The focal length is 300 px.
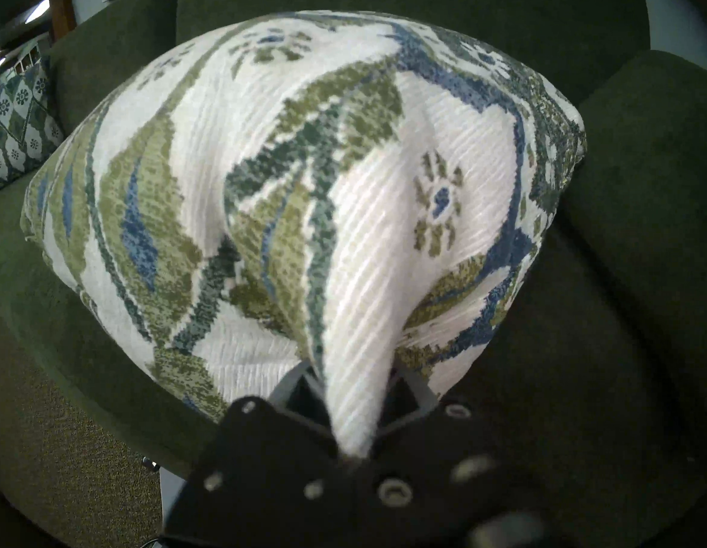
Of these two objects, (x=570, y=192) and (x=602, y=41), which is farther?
(x=602, y=41)

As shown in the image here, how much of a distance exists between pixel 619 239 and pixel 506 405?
0.169 metres

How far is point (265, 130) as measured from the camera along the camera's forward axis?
0.242ft

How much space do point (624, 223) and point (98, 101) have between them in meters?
1.157

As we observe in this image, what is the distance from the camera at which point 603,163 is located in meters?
0.252

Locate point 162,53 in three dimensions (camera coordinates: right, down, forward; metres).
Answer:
(-0.474, -0.546, 0.601)

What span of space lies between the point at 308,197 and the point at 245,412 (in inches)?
2.28

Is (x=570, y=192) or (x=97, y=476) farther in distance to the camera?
(x=97, y=476)

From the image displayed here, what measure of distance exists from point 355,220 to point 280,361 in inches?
2.68

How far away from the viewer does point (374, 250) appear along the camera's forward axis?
7.1 centimetres

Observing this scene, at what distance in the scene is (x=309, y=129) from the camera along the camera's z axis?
0.071 metres

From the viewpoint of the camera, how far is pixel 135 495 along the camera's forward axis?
0.627 m

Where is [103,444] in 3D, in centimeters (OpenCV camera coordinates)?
(-73.6, 50.8, 70.4)

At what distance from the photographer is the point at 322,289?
72mm

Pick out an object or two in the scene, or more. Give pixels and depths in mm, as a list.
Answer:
- fabric (306, 181): 71 mm

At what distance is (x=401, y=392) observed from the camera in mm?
90

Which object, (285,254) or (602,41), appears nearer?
(285,254)

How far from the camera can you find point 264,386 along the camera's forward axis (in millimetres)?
114
